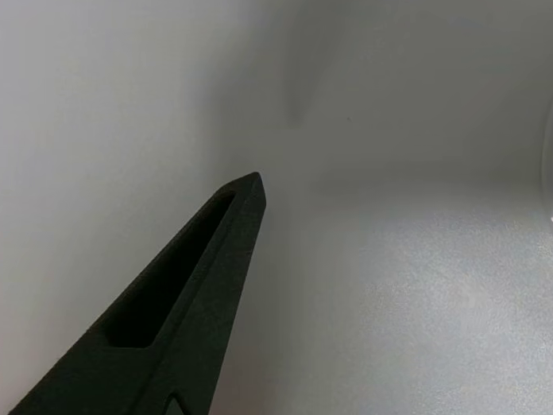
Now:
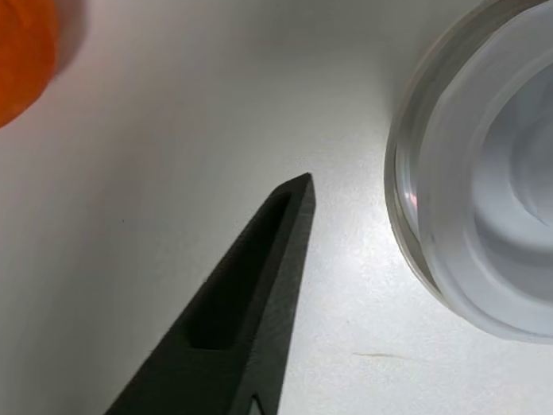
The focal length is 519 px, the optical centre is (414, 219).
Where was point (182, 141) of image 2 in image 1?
out of view
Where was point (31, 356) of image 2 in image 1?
out of view
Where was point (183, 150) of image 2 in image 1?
out of view
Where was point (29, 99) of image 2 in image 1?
out of view
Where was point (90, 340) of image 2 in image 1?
out of view
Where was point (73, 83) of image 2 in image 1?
out of view
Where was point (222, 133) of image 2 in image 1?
out of view
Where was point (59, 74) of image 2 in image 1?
out of view
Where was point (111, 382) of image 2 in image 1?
out of view
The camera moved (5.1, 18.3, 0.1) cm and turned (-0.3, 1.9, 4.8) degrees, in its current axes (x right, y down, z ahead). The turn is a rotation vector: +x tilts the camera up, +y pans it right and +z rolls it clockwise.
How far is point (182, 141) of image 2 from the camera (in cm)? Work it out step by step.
Match in image 1: out of view, so can't triangulate
Estimated depth ≈ 19.8 cm
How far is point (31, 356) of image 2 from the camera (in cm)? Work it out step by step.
Match in image 1: out of view, so can't triangulate
Estimated depth ≈ 21.6 cm
